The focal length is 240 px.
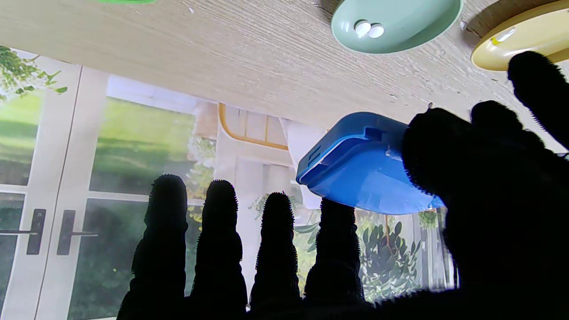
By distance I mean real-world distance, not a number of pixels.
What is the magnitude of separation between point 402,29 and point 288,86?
0.20 m

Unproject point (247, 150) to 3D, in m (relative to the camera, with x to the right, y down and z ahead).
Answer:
(-0.063, -0.024, 0.553)

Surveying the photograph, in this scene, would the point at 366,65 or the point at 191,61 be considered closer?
the point at 366,65

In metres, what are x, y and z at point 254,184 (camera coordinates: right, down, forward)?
(-0.048, 0.052, 0.545)

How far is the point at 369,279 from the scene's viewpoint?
2.133ft

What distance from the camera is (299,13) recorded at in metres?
0.23

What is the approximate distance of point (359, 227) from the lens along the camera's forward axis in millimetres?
653

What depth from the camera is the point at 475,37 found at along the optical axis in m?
0.24

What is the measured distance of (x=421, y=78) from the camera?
33.3 centimetres

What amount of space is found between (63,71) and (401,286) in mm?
938

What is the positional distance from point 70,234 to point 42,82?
256 millimetres

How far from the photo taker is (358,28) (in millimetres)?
233

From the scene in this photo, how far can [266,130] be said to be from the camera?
0.58 metres

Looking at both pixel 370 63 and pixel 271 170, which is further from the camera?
pixel 271 170

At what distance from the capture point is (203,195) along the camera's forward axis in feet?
1.61

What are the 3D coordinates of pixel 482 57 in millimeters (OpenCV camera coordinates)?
(211, -106, 244)

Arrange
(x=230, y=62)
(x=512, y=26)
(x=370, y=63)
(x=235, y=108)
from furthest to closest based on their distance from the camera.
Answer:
(x=235, y=108), (x=230, y=62), (x=370, y=63), (x=512, y=26)

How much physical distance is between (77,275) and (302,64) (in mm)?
494

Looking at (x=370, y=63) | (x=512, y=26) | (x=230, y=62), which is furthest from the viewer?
(x=230, y=62)

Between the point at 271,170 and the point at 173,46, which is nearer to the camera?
the point at 173,46

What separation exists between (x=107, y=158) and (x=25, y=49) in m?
0.20

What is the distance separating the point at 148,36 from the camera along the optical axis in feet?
0.98

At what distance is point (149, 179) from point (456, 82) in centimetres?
52.2
